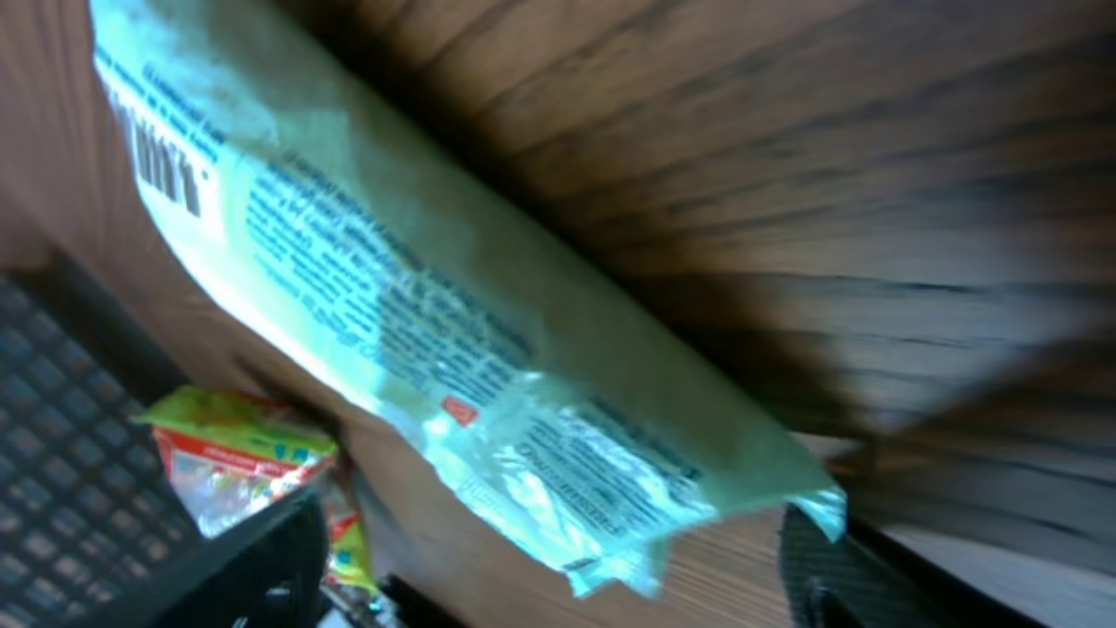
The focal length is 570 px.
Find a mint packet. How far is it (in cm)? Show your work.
Position in the image: (401, 314)
Edges: (94, 30), (696, 525)
Size in the image = sqrt((696 - 94)^2 + (525 - 30)^2) = 779 px
Actual size: about 10.6 cm
Depth = focal length * actual size / size in the image = 570 * 10.6 / 779 = 7.8 cm
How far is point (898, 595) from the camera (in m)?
0.063
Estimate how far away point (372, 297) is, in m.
0.073
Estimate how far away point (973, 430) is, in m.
0.067
